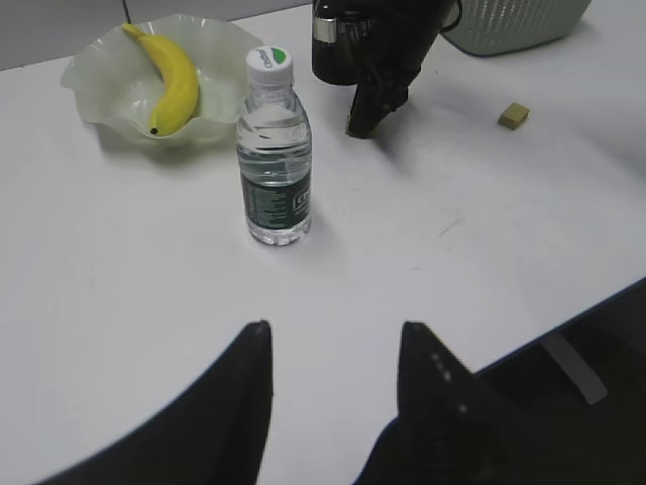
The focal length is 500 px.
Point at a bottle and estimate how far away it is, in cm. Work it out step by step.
Position in the image: (275, 133)
Edge pixels: (237, 146), (311, 146)
Apparent size = 311 - 237 = 74 px
Physical size ≈ 5.5 cm
Distance = focal length × physical size / apparent size = 500 × 5.5 / 74 = 37.2 cm
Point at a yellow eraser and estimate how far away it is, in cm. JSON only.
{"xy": [517, 113], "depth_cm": 55.9}
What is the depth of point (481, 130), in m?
0.558
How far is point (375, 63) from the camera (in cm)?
46.9
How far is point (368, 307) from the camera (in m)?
0.405
